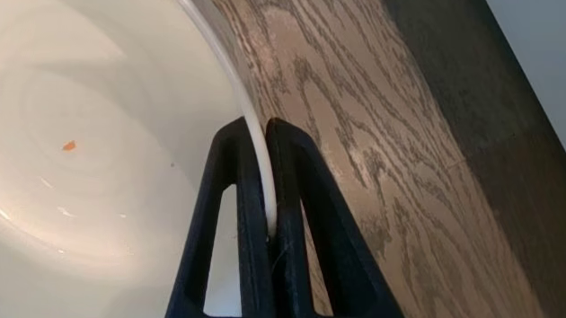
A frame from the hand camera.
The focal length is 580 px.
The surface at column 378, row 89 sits 66 cm from the camera.
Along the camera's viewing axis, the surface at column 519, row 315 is 68 cm out.
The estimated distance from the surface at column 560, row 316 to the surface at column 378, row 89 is 32 cm.
